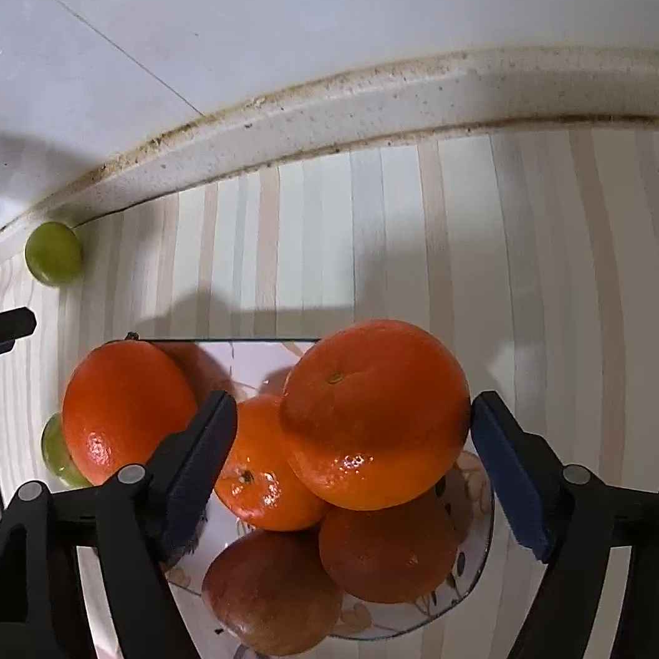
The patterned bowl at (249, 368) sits 0.186 meters from the camera.
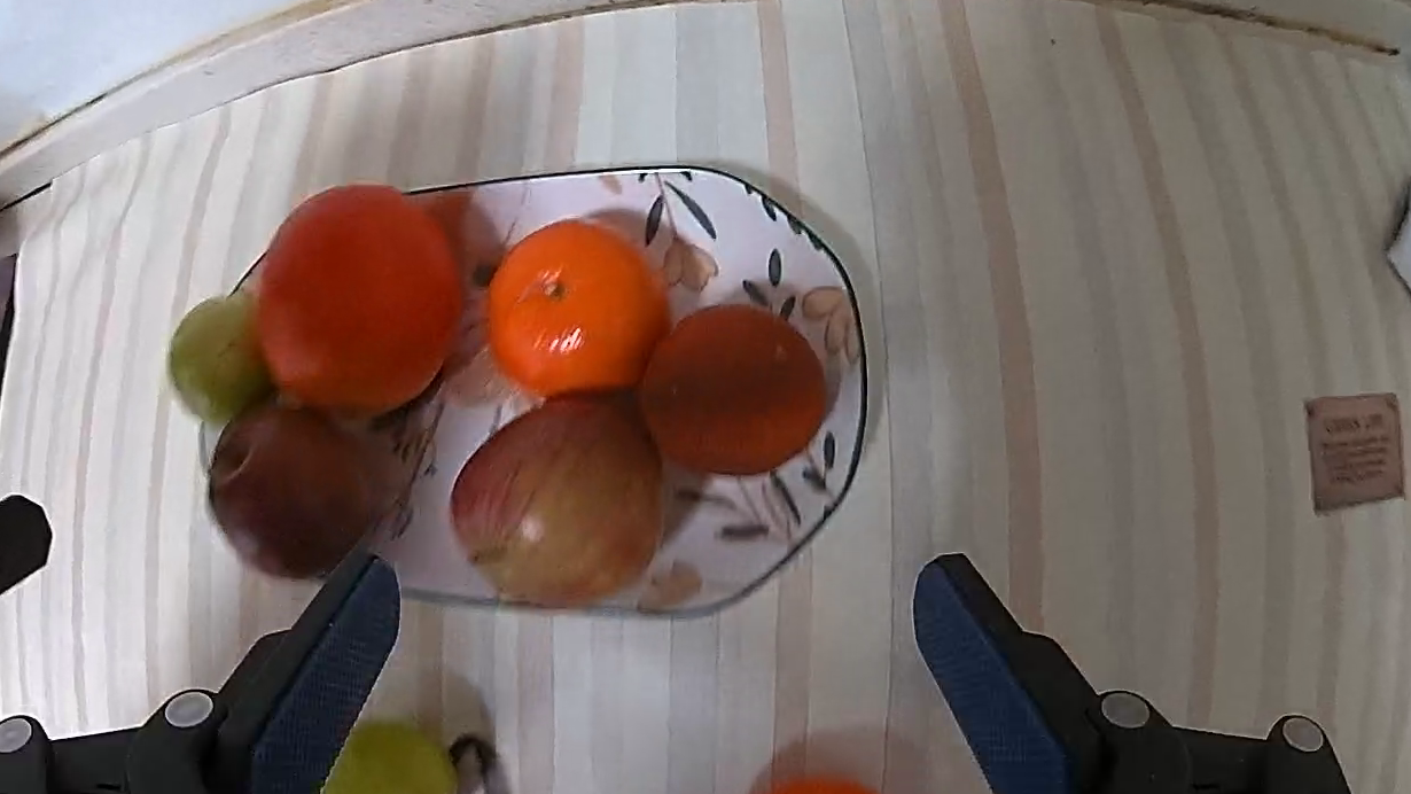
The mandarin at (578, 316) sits 0.218 meters from the camera.
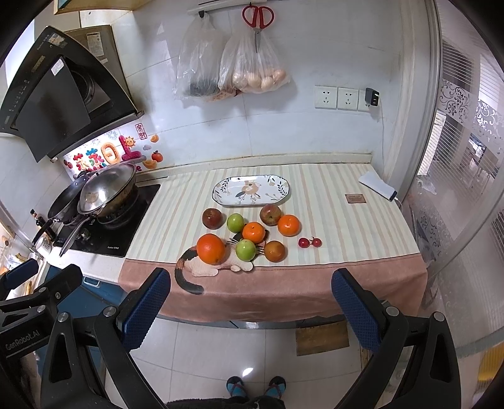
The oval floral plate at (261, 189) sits 0.711 meters from the camera.
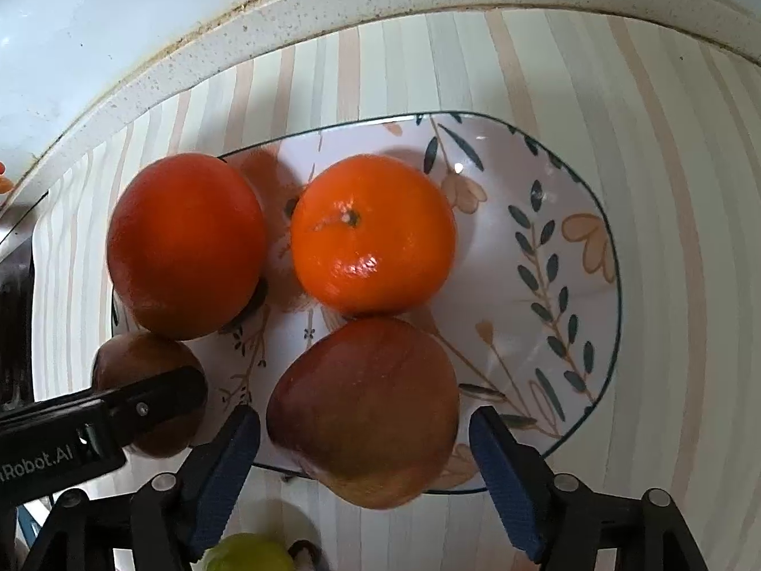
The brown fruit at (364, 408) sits 0.092 meters from the camera.
